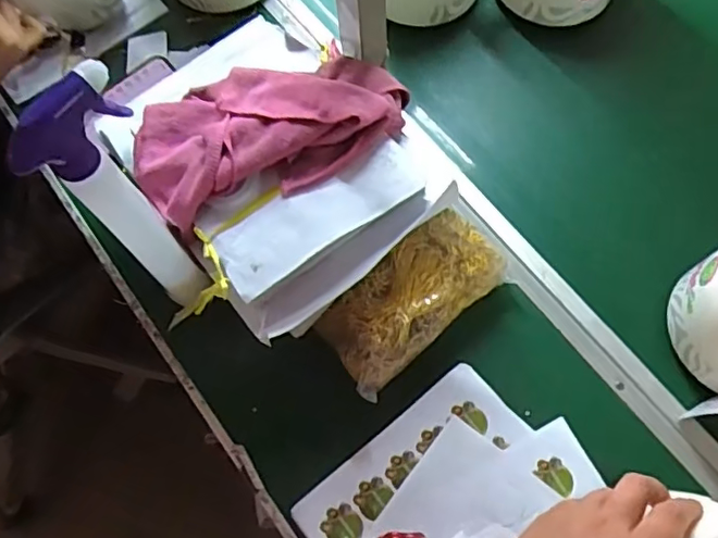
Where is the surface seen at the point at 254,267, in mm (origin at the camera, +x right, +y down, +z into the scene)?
(-85, -1, 509)

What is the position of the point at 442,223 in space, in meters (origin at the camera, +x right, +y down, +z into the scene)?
(0.079, -0.043, 0.588)

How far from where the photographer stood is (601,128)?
719 millimetres

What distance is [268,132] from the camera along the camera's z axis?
53.9 cm

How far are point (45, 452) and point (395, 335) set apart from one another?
2.372ft

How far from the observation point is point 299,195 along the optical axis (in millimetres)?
540

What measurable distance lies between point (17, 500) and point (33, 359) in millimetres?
248

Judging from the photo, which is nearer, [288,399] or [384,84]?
[384,84]

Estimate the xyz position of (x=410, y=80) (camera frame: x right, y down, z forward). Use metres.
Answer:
(0.061, -0.220, 0.735)

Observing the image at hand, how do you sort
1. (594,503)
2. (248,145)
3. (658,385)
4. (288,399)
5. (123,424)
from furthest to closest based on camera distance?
(123,424) > (288,399) > (658,385) > (248,145) > (594,503)

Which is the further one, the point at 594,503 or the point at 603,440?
the point at 603,440

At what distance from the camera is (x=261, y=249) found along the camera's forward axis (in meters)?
0.518

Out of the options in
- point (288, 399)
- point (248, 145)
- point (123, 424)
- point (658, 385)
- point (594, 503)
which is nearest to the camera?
point (594, 503)

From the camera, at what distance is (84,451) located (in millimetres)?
1064

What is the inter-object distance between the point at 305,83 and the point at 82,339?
641mm

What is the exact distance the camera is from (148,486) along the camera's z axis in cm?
118.2

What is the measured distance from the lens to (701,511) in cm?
39.2

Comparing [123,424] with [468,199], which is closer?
[468,199]

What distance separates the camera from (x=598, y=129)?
2.357ft

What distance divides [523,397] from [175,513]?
889 mm

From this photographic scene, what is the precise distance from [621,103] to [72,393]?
902 mm

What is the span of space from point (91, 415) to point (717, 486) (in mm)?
922

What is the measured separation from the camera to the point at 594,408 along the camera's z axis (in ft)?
1.925
